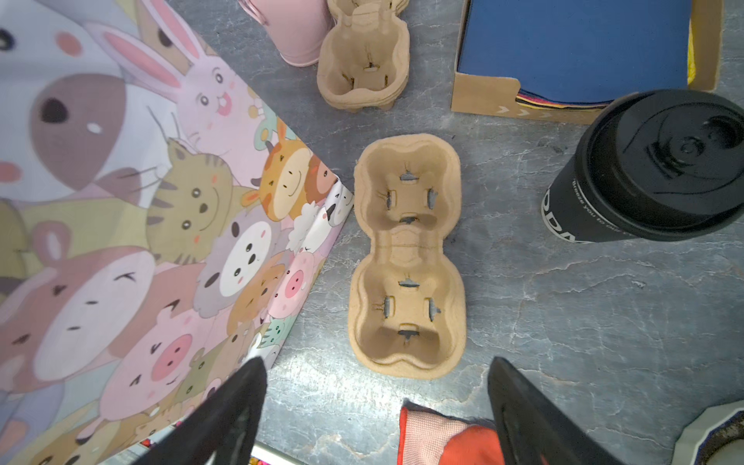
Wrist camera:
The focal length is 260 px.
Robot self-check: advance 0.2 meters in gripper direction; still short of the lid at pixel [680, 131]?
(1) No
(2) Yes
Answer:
1
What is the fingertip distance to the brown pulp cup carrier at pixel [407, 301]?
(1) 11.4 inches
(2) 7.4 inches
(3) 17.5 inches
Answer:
2
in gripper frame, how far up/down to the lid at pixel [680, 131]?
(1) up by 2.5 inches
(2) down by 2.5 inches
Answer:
1
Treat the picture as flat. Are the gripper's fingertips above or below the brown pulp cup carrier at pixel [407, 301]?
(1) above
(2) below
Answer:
2
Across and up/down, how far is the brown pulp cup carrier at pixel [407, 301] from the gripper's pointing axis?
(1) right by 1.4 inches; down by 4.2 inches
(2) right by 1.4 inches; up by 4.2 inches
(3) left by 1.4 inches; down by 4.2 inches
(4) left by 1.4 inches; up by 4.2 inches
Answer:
1
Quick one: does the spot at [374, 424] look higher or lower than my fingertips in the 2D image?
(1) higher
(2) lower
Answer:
2
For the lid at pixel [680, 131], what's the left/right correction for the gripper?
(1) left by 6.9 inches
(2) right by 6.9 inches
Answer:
2
